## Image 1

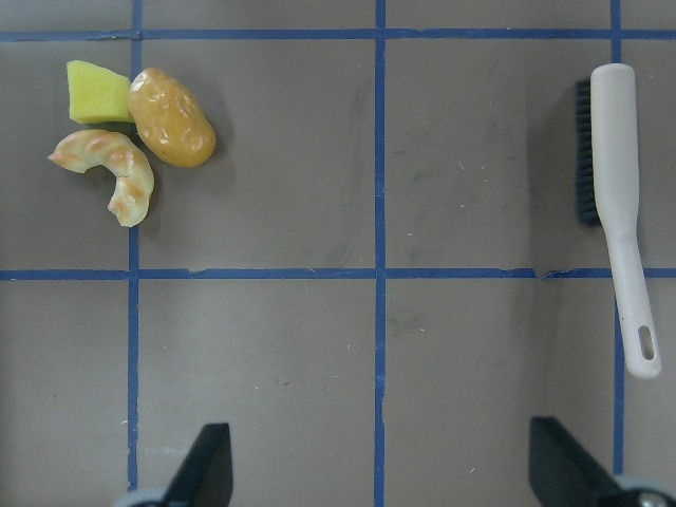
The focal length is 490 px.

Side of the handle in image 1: right.
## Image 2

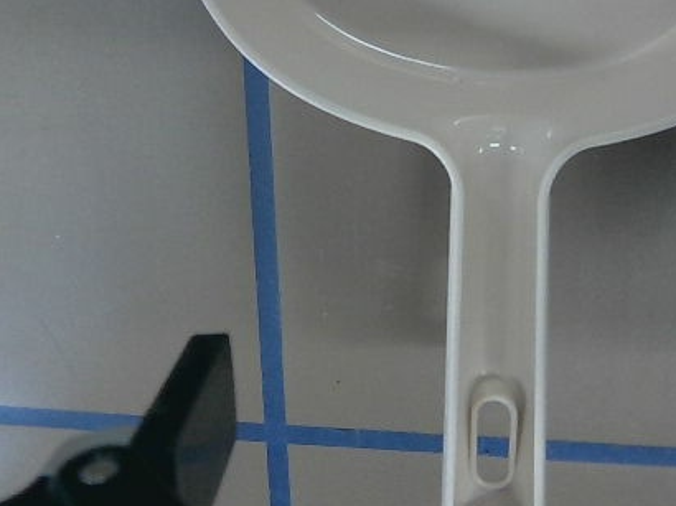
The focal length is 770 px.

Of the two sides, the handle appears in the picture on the right.
